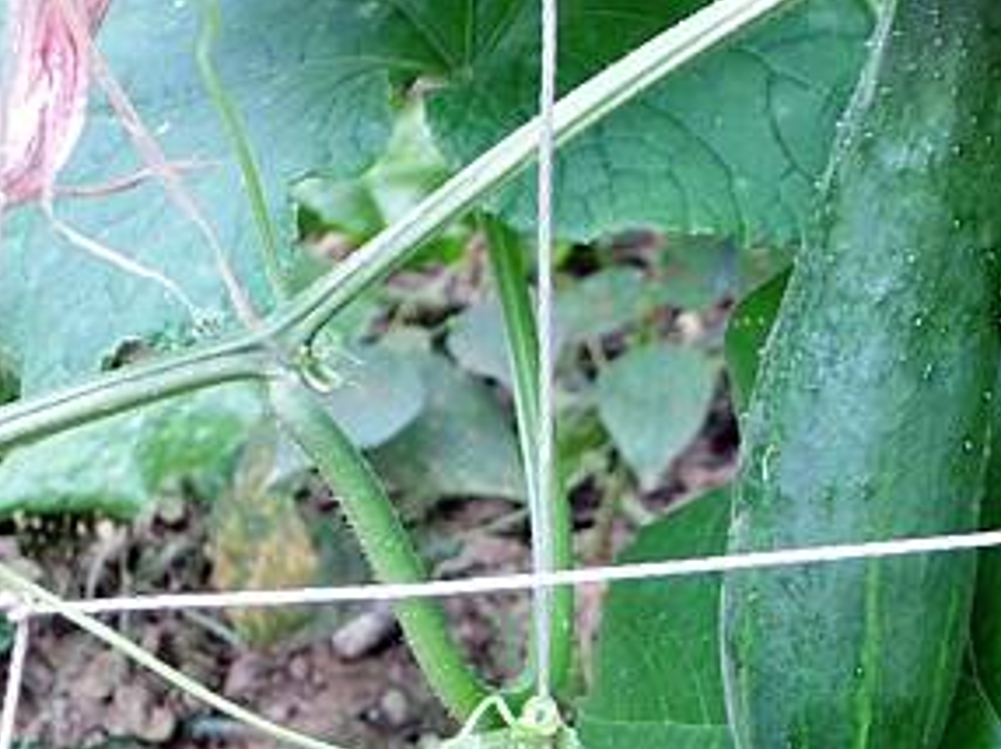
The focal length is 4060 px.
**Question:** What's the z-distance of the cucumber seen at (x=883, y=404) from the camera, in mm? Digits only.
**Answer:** 911

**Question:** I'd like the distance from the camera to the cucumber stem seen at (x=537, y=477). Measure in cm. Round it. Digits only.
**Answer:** 97

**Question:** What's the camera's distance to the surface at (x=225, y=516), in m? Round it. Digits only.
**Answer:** 1.28

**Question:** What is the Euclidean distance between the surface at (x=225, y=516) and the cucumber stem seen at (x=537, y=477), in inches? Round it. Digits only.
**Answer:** 13

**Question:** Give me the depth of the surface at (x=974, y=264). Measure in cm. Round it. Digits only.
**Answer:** 92

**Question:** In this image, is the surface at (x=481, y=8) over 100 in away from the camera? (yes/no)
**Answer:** no

